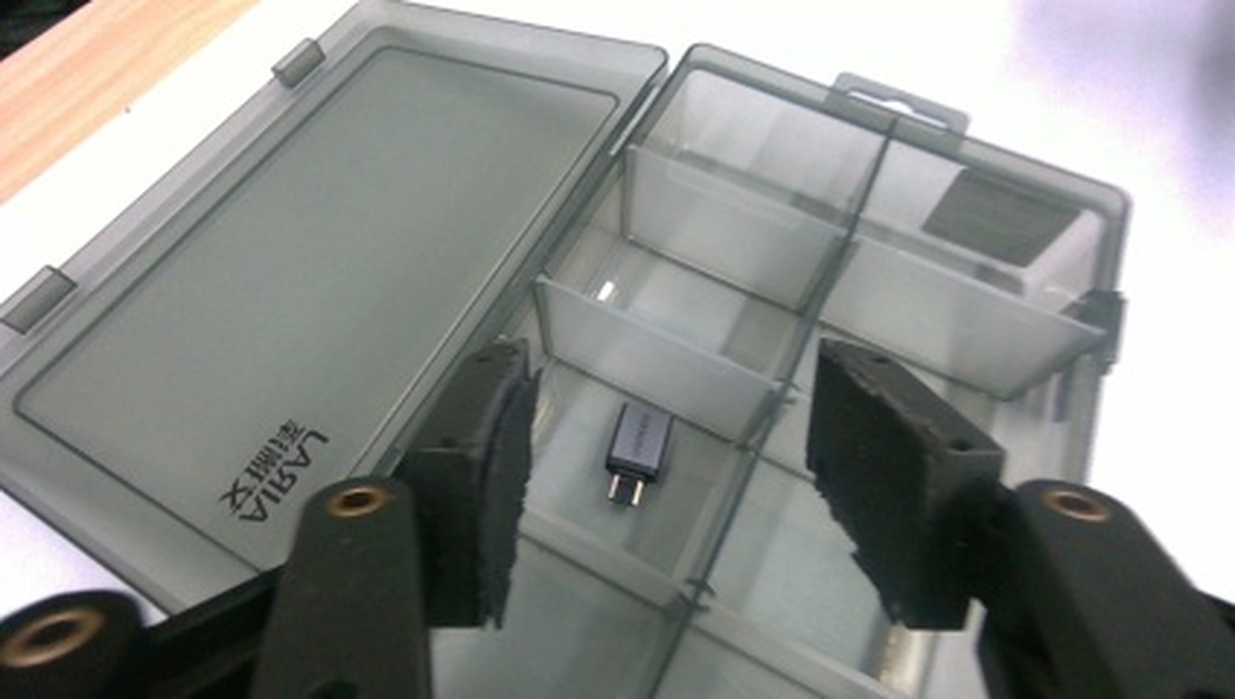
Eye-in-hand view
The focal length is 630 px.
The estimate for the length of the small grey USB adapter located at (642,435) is 2.7 centimetres.
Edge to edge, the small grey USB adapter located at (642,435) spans 1.5 centimetres.
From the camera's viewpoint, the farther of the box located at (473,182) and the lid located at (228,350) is the box.
